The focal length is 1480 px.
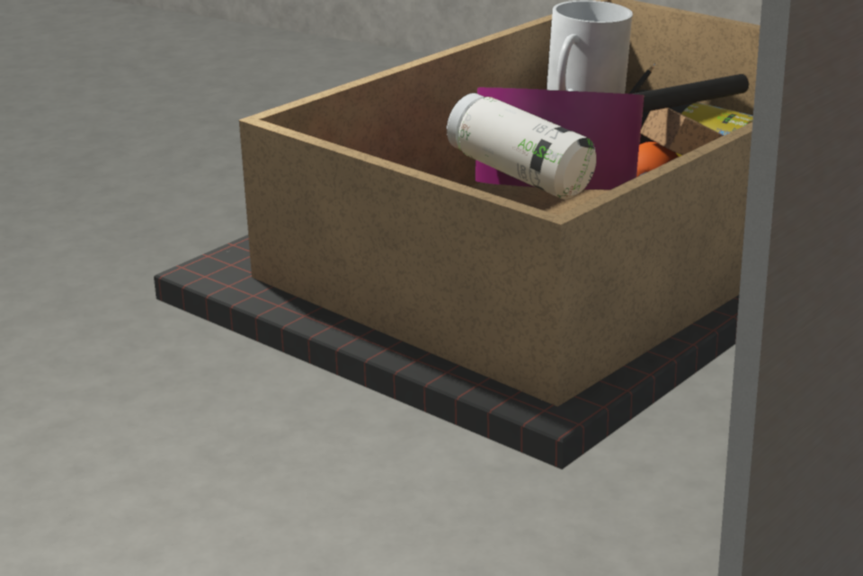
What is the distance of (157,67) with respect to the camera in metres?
4.884

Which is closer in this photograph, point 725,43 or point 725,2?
point 725,43

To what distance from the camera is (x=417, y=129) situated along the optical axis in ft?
5.322

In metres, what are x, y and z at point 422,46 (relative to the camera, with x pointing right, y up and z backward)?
(-0.032, 0.810, -4.954)

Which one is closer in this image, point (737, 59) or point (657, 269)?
point (657, 269)

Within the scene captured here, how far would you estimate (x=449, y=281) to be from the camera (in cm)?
131.2

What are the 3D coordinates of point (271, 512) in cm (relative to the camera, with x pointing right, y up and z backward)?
(-27.5, -38.6, -254.4)

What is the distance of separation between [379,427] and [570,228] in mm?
1629

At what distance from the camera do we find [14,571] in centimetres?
241.0

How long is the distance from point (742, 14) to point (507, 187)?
9.142 ft

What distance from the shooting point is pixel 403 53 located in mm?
4962

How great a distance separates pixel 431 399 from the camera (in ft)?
4.298

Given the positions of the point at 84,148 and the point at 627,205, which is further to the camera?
the point at 84,148

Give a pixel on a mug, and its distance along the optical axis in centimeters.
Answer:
[589, 47], 164.1 centimeters

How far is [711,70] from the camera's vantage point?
1.752 meters

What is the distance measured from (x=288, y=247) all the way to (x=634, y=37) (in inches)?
23.30

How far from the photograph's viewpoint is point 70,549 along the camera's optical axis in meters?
2.460

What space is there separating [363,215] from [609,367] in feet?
0.867

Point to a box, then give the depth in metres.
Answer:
(677,131), 1.569 metres
